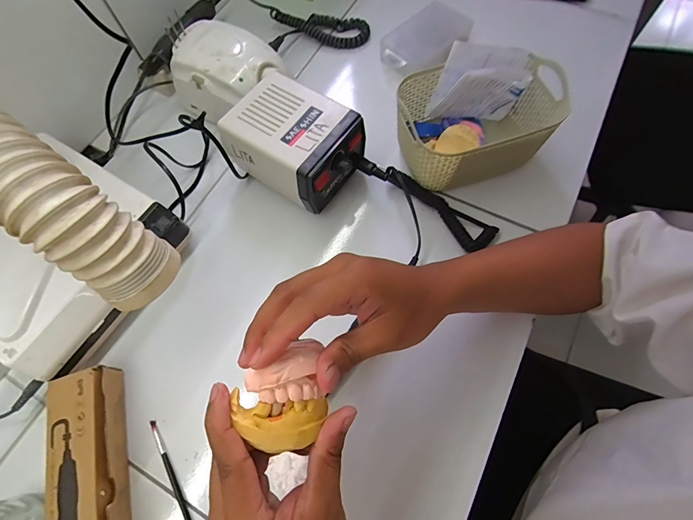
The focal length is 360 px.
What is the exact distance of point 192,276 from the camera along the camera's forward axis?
417mm

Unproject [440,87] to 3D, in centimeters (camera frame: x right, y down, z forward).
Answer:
(10.5, -19.5, 40.6)

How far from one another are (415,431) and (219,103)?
436 mm

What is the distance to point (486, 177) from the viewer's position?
0.427 metres

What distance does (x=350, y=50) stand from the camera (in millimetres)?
532

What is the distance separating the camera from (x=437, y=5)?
51.4cm

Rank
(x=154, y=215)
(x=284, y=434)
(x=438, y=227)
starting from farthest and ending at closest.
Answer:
(x=438, y=227) → (x=154, y=215) → (x=284, y=434)

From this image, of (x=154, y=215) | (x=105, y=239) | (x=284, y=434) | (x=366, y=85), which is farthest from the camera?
(x=366, y=85)

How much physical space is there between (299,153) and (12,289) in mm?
294

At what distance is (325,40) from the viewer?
1.732ft

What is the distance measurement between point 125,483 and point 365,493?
0.219 meters

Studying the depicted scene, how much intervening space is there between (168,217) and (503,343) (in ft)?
1.228

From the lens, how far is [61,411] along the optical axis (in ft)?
1.050

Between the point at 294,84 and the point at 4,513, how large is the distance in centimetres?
47.0

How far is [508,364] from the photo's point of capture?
14.88 inches

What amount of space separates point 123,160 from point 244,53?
0.209 meters

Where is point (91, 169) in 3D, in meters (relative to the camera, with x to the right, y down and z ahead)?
(-0.270, -0.096, 0.382)

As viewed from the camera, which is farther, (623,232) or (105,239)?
(623,232)

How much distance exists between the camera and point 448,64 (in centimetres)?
38.5

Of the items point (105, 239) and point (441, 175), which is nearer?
point (105, 239)

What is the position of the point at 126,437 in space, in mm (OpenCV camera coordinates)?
(-208, 168, 341)

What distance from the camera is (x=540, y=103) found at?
0.409 metres

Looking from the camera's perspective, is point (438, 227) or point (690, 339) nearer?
point (690, 339)
